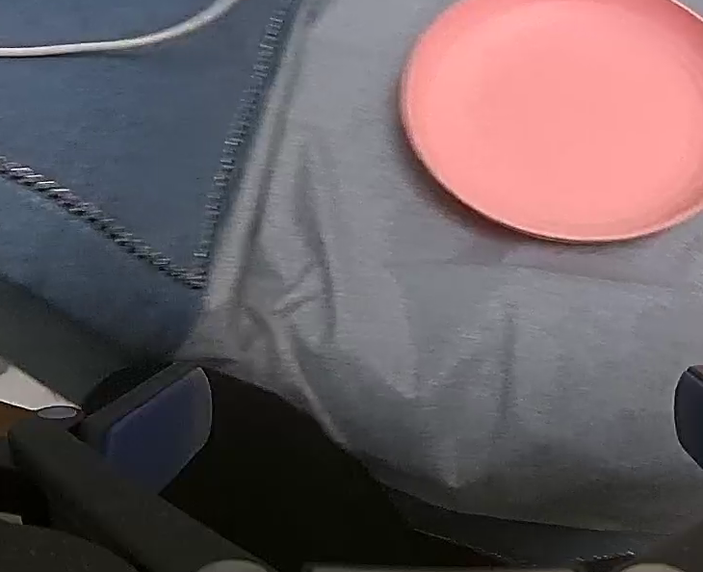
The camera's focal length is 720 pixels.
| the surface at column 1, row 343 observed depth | 36.0 cm. |
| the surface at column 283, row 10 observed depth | 43.0 cm. |
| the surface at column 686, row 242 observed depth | 34.2 cm. |
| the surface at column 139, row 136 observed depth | 30.4 cm. |
